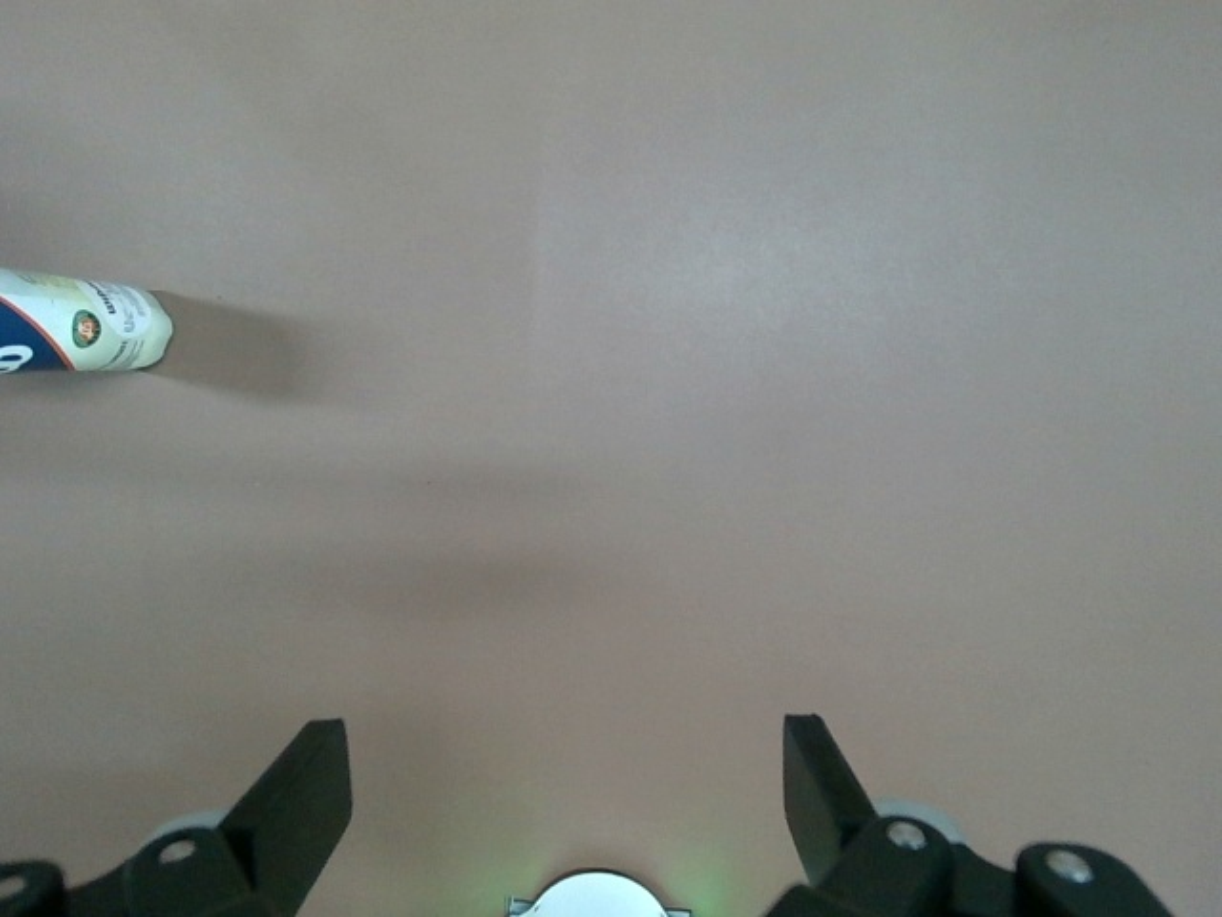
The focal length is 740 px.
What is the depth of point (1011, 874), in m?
0.103
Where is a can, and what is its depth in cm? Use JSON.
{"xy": [62, 323], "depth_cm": 51.7}
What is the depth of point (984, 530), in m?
0.680
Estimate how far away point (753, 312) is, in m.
0.653
